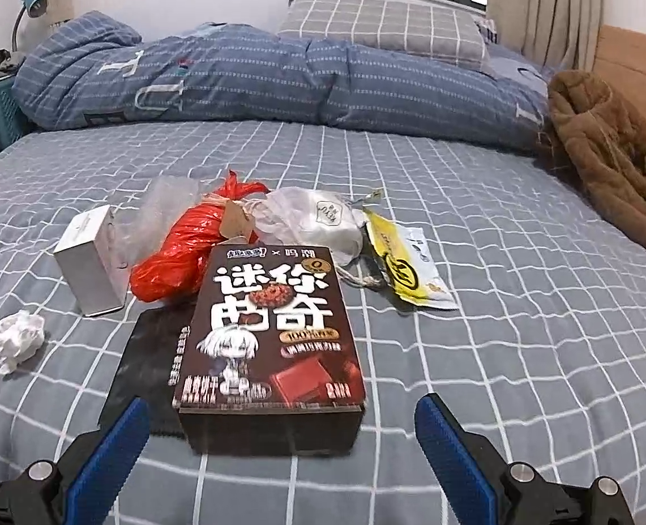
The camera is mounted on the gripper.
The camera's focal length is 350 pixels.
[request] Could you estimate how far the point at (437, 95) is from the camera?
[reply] 0.740 meters
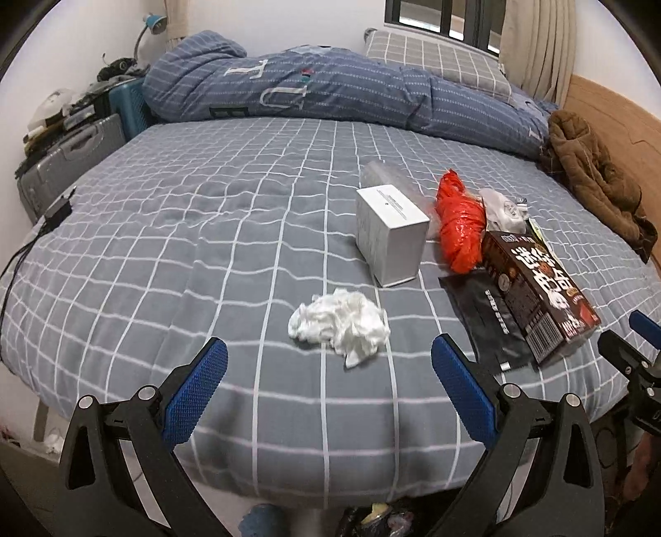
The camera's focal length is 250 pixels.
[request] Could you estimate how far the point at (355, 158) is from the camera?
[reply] 0.462 meters
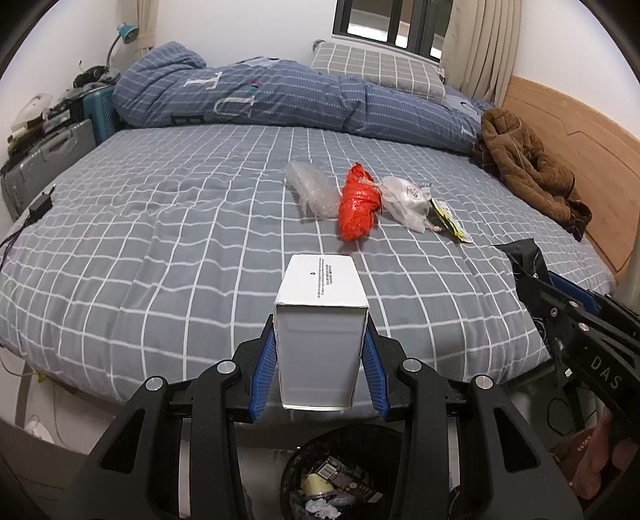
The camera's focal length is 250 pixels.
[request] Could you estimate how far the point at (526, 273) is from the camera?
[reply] 0.120 meters
